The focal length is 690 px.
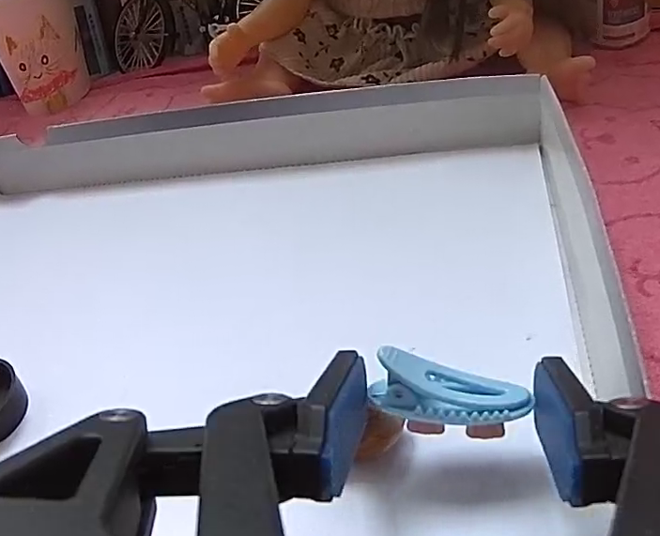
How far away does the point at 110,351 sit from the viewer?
0.24m

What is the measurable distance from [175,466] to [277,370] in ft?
0.41

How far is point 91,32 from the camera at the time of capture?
510 mm

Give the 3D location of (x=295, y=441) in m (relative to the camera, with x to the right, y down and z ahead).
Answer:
(-0.005, 0.025, 0.099)

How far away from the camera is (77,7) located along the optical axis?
0.49 metres

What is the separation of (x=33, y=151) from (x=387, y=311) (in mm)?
226

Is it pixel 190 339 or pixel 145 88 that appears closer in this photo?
pixel 190 339

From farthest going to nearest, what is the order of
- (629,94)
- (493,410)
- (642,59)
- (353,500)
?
1. (642,59)
2. (629,94)
3. (353,500)
4. (493,410)

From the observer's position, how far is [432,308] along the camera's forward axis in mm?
227

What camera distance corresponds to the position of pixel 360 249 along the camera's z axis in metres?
0.26

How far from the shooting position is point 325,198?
294 mm

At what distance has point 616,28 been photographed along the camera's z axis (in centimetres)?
37.2

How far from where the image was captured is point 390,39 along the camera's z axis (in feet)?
1.27

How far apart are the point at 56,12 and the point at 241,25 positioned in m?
0.16

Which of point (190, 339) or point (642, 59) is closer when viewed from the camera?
point (190, 339)

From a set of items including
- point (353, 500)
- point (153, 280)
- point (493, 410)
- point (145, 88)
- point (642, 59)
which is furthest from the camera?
point (145, 88)

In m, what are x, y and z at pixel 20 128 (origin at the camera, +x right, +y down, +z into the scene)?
(-0.228, -0.095, 0.468)

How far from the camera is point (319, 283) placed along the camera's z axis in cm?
25.1

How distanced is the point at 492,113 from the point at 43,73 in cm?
32.8

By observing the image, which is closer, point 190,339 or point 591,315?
point 591,315

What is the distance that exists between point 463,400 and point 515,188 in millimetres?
157

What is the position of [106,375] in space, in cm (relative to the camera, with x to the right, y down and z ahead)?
(-7.7, 3.7, 23.1)

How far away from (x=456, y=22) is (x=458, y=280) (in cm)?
18.6
